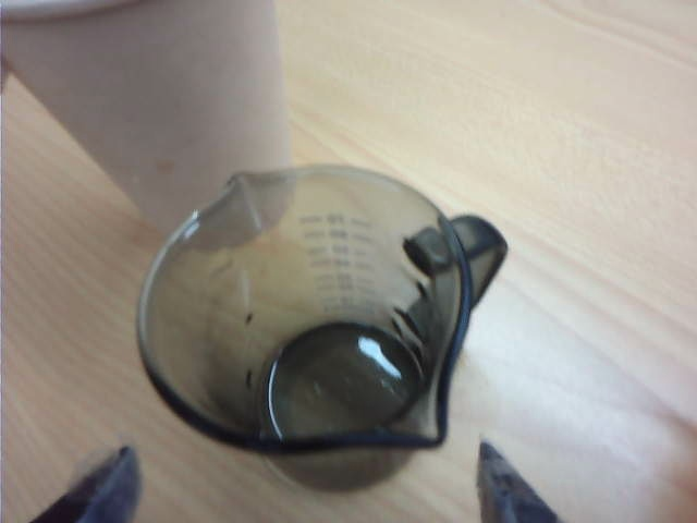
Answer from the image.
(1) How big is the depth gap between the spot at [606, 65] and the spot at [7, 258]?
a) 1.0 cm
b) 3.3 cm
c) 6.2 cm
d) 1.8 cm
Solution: b
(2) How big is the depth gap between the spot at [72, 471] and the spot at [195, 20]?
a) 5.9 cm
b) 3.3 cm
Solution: b
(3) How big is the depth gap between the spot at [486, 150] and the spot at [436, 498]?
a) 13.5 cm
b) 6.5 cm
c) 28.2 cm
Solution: b
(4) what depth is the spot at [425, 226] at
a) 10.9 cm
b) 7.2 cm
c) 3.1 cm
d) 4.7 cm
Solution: a
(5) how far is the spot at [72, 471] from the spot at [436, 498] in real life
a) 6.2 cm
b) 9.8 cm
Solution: b
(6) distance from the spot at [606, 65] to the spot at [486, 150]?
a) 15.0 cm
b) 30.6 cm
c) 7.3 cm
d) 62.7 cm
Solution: c
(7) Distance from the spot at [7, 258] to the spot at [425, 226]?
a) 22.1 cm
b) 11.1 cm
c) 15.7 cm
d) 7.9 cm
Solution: c
